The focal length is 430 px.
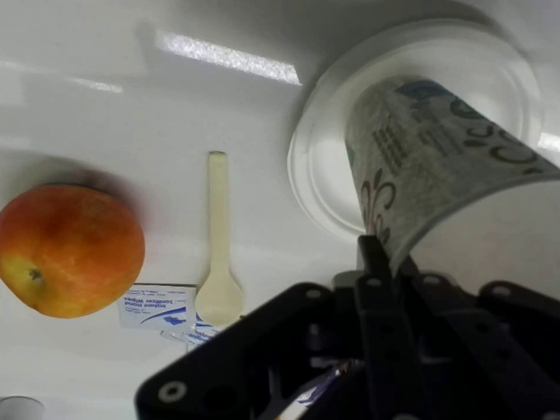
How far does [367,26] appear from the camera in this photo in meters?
0.215

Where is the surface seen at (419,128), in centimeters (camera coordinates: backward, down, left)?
(-16.6, -3.2, -5.5)

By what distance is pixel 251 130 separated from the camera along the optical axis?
0.247 metres

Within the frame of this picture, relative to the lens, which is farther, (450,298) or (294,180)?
(294,180)

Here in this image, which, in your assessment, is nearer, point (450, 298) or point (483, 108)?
point (450, 298)

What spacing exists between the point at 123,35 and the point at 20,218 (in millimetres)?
106

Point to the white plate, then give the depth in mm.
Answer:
(310, 157), 252 mm

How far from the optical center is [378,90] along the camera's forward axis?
0.215 meters

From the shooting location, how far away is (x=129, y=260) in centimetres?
24.6

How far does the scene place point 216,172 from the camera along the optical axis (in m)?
0.262

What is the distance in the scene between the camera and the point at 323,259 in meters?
0.313

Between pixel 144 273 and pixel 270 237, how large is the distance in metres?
0.095

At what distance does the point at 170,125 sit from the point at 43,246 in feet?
0.293

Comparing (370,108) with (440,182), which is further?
(370,108)

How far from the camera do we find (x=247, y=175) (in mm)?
265

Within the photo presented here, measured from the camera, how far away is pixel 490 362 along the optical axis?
0.275 feet

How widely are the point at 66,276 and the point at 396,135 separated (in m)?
0.177

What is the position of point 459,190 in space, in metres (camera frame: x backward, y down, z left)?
(-0.129, -0.006, -0.055)
